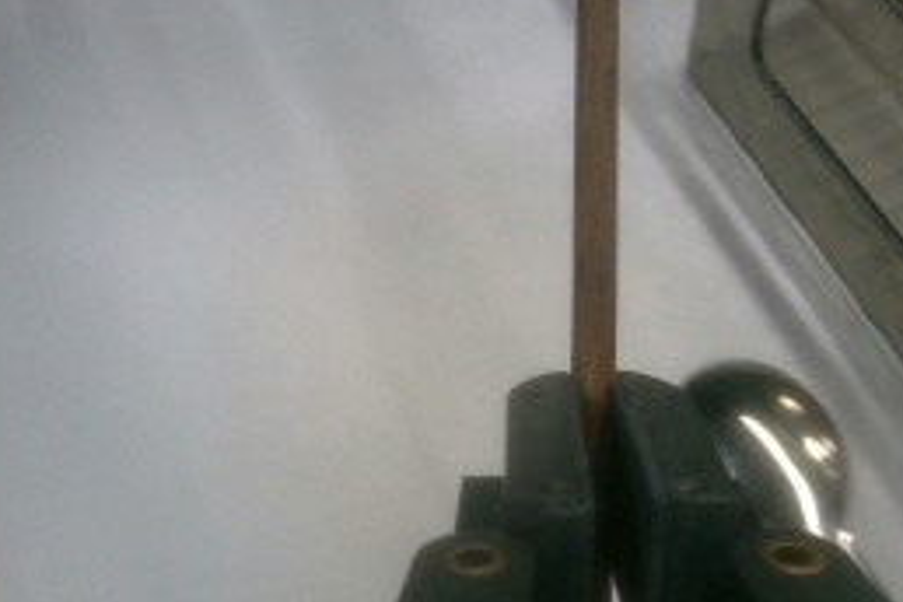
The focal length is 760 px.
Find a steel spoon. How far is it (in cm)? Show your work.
Pixel: (761, 425)
Endpoints: (730, 366), (838, 534)
Span in the image = √((838 - 730)² + (534 - 366)²) = 200 px
Physical span ≈ 5.0 cm
Distance from the camera = focal length · physical span / span in the image = 760 · 5.0 / 200 = 19.0 cm
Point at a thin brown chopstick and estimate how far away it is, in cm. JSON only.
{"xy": [593, 173], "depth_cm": 8.9}
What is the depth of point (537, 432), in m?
0.087
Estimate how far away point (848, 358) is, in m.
0.204
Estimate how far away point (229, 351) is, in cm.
21.4
